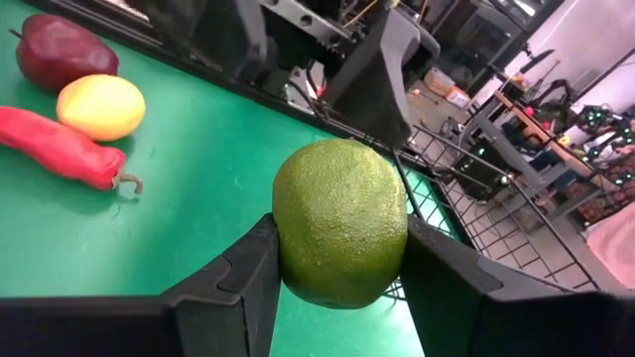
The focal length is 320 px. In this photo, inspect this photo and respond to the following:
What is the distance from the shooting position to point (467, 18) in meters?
4.391

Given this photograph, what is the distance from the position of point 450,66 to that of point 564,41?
132.9 cm

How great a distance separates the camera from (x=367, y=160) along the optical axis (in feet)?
0.323

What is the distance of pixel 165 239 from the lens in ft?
0.873

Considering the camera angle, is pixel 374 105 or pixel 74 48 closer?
pixel 374 105

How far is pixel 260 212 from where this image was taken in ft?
1.132

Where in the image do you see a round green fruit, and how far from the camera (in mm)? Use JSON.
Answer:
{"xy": [340, 222], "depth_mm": 87}

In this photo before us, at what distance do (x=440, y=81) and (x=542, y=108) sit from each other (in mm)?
1846

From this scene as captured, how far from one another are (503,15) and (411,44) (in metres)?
5.080

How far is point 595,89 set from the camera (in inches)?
140.25

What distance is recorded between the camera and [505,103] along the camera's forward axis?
3.514 m

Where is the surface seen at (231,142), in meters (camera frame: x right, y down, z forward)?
(-0.106, -0.043, 0.400)

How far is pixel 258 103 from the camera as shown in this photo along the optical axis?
50.1cm

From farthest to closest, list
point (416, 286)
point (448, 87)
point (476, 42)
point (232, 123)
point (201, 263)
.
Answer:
1. point (448, 87)
2. point (476, 42)
3. point (232, 123)
4. point (201, 263)
5. point (416, 286)

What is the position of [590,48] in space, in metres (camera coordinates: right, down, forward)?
(3.139, -1.471, 3.651)

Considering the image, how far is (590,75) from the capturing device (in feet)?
12.074

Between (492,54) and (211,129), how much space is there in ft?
16.188

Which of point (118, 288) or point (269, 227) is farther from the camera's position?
point (118, 288)
